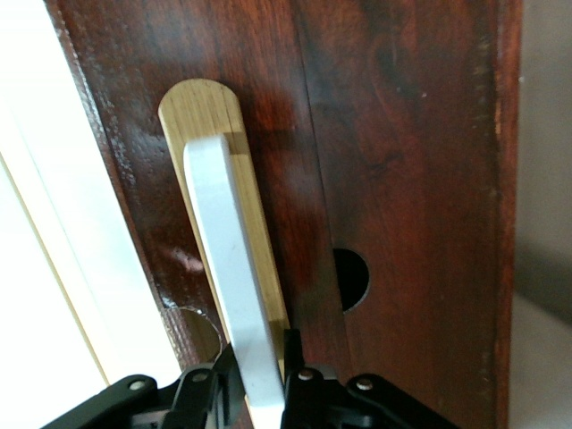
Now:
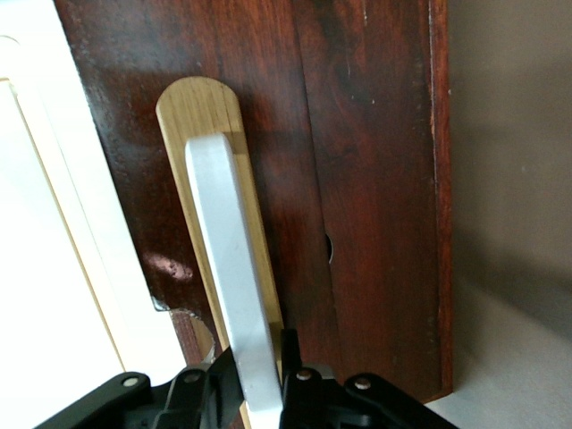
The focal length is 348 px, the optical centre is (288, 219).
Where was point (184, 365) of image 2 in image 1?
hidden
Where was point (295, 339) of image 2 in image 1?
on the gripper
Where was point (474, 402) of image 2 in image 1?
out of view
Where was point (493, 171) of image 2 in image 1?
out of view
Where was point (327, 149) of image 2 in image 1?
[365, 156]
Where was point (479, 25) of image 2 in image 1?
out of view
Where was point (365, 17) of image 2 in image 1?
out of view
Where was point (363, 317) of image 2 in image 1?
[405, 355]
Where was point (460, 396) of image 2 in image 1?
out of view
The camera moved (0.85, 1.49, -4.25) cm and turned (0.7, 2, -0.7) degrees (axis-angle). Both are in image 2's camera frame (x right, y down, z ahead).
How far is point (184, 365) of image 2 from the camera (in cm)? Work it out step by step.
Same point in image 1: hidden, so can't triangulate
Depth ≈ 24.8 cm
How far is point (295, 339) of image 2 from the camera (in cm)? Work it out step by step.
Same point in image 1: it moves with the camera, so can't triangulate
Depth ≈ 14.5 cm
